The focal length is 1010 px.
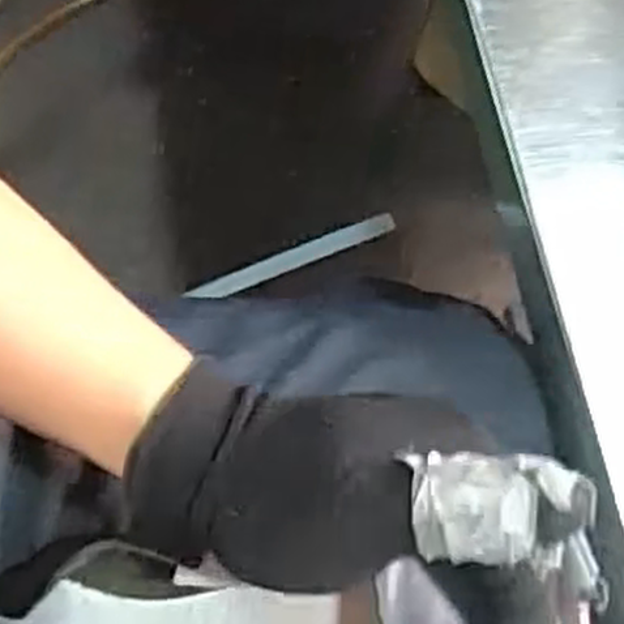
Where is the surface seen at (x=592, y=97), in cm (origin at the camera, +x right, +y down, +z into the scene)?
(13.1, -10.1, 45.7)

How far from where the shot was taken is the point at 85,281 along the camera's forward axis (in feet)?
1.083

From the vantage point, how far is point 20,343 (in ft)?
1.034

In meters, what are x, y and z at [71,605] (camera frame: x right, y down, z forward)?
(-0.090, 0.108, 0.406)

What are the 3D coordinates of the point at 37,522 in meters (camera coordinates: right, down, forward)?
(-0.114, 0.085, 0.445)

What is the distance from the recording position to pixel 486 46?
0.469 meters

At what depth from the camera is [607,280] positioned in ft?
1.436

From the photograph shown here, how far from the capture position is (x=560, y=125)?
0.453 meters

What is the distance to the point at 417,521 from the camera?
276 millimetres

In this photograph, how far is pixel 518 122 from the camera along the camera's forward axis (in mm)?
449

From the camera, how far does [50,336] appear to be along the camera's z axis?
0.316m

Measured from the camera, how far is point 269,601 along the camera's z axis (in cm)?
34.6
